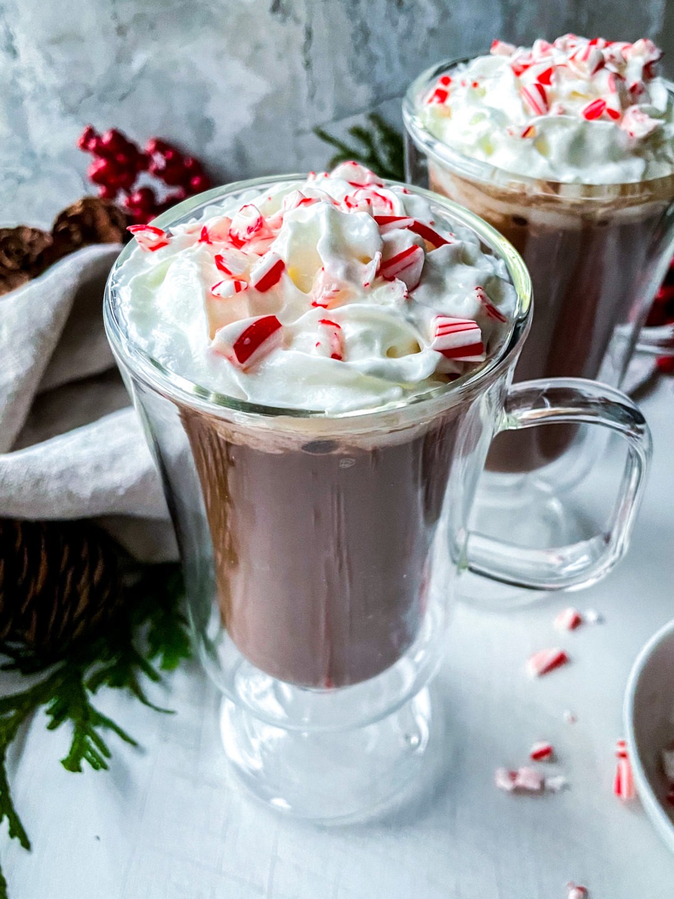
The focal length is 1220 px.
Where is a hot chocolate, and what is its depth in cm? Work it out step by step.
Position in the image: (321, 354)
Edge pixels: (314, 178), (328, 685)
Size in the image = √((328 - 314)² + (685 - 178)²) = 507 px
True size ≈ 10.6 cm
Distance from the camera = focal length · true size / size in the image = 1220 · 10.6 / 507 = 25.5 cm
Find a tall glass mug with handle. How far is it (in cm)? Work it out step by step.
Position in the image: (333, 475)
Edge pixels: (297, 178), (374, 812)
Size in the image = √((374 - 297)² + (812 - 178)²) = 639 px
True size ≈ 14.3 cm
Distance from the camera = focal length · true size / size in the image = 1220 · 14.3 / 639 = 27.3 cm
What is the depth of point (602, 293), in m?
0.351
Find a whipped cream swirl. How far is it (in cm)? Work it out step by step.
Position in the image: (316, 295)
Edge pixels: (118, 292), (515, 298)
Size in the image = √((515 - 118)² + (298 - 292)²) = 397 px
True size ≈ 8.1 cm
Distance from the camera = focal length · true size / size in the image = 1220 · 8.1 / 397 = 24.9 cm
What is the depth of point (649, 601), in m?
0.362
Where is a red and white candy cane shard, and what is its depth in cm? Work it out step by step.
Position in the image: (410, 226)
Edge pixels: (374, 216), (449, 241)
Size in the image = √((449 - 374)² + (241 - 216)²) = 79 px
True size ≈ 1.7 cm
Distance from the camera = focal length · true size / size in the image = 1220 · 1.7 / 79 = 26.3 cm
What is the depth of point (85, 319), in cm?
37.6
